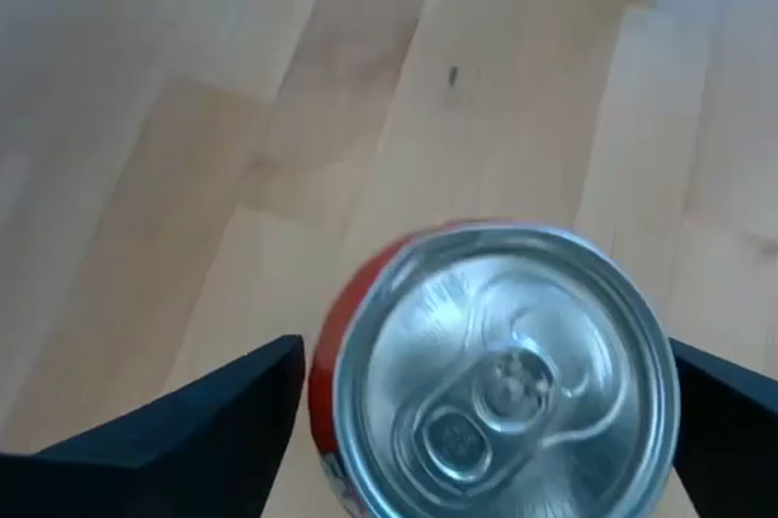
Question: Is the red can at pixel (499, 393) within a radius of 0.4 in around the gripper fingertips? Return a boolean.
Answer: False

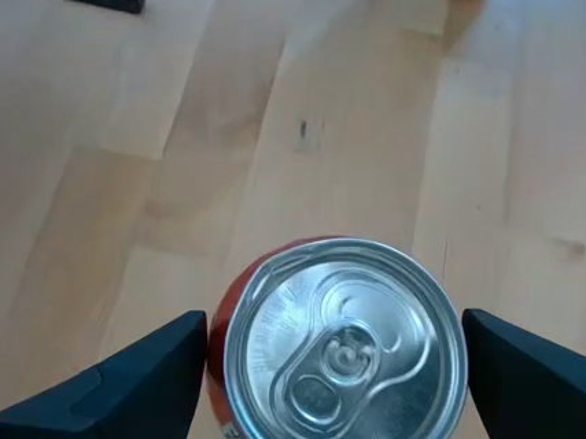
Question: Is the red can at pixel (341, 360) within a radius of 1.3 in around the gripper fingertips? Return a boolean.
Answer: True

